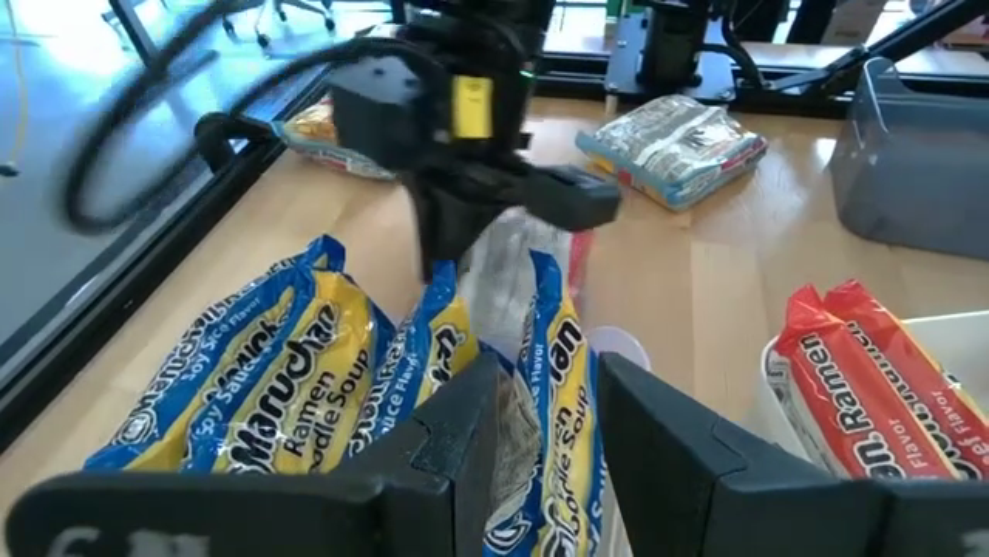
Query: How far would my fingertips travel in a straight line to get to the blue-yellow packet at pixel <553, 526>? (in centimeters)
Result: Around 6.7 cm.
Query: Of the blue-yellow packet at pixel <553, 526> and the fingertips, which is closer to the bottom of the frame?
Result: The blue-yellow packet at pixel <553, 526>.
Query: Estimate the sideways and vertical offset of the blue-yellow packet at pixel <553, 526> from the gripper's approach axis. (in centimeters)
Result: Right 0.6 cm; down 6.4 cm.
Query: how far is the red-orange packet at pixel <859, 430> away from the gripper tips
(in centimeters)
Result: Around 12.2 cm.
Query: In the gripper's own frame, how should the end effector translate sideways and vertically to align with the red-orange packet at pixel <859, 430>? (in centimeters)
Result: Right 10.7 cm; down 4.4 cm.
